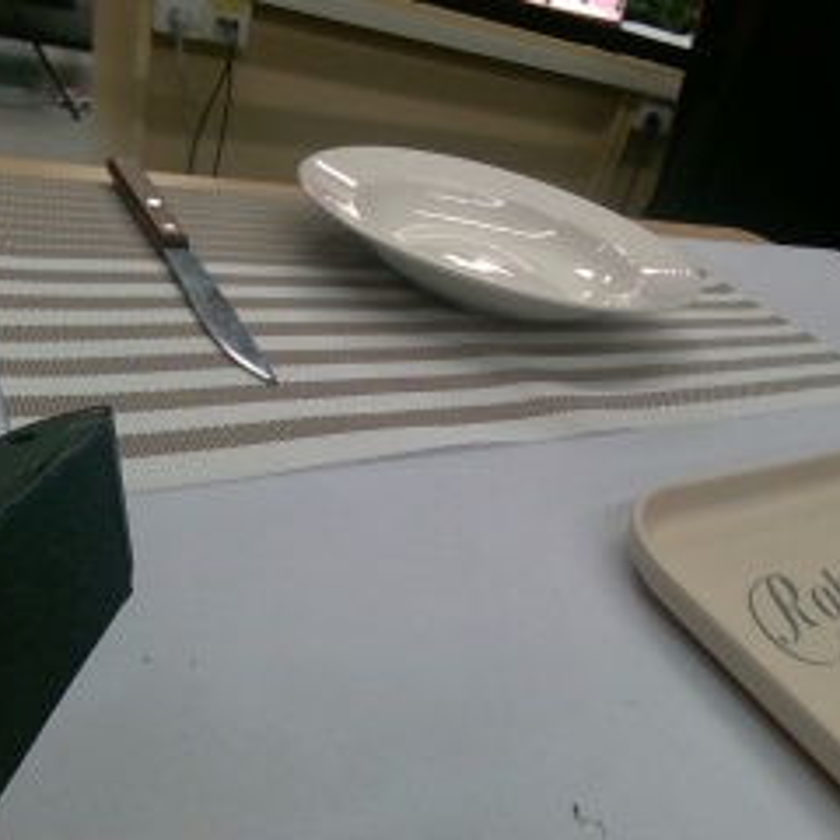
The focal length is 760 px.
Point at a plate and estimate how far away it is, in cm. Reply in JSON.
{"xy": [505, 243], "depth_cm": 44.3}
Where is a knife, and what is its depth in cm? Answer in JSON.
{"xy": [222, 323], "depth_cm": 28.8}
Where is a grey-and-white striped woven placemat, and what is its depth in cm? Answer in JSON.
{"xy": [411, 376], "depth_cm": 29.5}
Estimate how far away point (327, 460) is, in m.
0.235
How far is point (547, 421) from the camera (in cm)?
29.2
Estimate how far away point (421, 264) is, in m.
0.311
